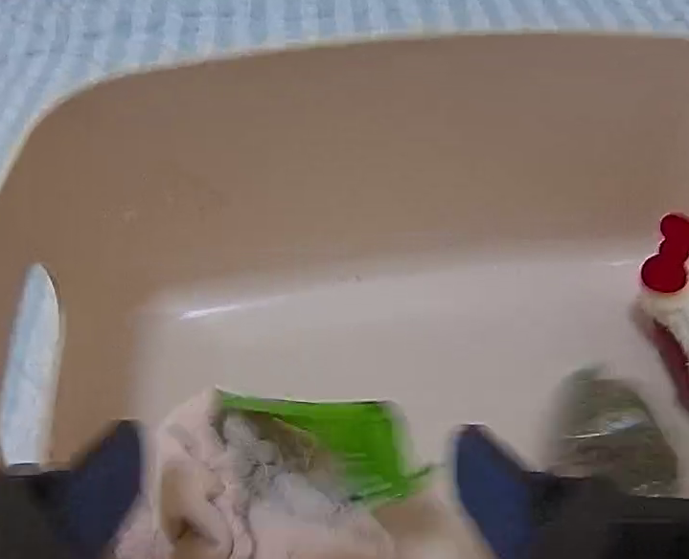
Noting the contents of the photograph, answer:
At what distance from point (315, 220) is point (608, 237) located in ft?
0.457

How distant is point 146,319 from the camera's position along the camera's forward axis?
0.986 feet

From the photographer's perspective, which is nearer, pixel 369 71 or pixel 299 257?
pixel 369 71

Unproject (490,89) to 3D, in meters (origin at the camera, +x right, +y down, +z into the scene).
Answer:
(0.058, -0.075, 0.273)

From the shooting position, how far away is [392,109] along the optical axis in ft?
0.896

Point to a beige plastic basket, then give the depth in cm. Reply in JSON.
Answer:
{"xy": [396, 118], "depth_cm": 27.6}

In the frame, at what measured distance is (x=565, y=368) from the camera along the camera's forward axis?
0.940ft

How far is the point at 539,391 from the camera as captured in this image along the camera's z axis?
279 millimetres

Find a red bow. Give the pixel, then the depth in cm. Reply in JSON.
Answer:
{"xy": [666, 269], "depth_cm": 27.9}

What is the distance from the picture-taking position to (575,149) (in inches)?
11.59

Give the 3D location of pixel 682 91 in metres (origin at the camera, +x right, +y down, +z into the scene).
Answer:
(0.148, -0.080, 0.279)

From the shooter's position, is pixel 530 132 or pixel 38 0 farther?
pixel 38 0

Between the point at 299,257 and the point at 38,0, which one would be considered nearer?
the point at 299,257

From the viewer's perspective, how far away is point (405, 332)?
302 mm

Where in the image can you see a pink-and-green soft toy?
(282, 483)

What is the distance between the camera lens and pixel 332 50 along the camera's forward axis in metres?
0.255

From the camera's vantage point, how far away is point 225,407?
0.623 ft

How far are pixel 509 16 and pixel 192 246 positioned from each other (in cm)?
32.5

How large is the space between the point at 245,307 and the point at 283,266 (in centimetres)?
2.5

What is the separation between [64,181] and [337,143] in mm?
106
